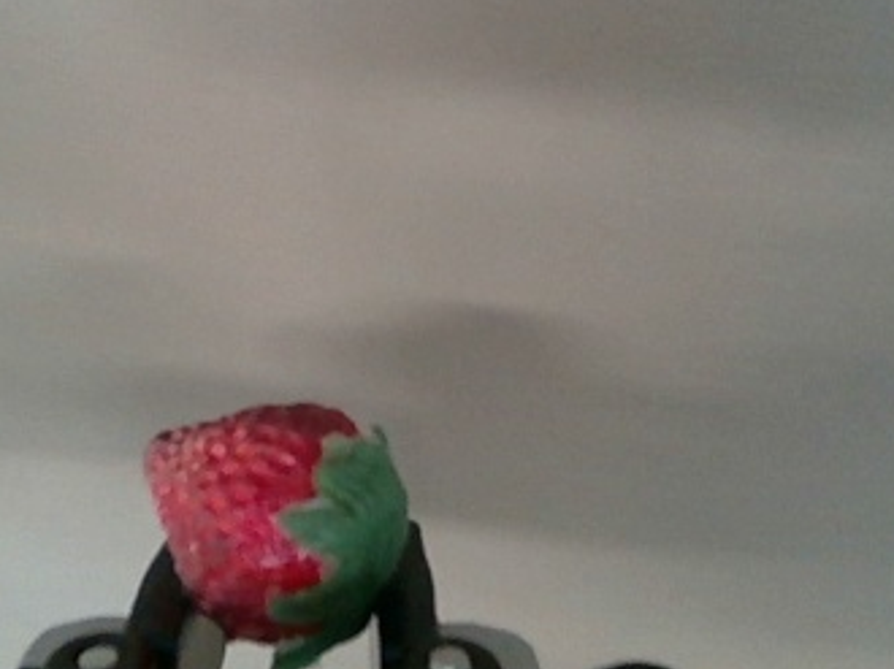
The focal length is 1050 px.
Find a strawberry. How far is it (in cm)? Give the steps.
Location: (277, 499)
Endpoints: (249, 410), (331, 646)
Size in pixels = sqrt((331 - 249)^2 + (646 - 410)^2) = 250 px
Real size: about 3.2 cm
Distance = focal length * real size / size in pixels = 1050 * 3.2 / 250 = 13.4 cm
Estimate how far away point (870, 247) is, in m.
0.181
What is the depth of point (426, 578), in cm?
14.0
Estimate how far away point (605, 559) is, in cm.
21.2
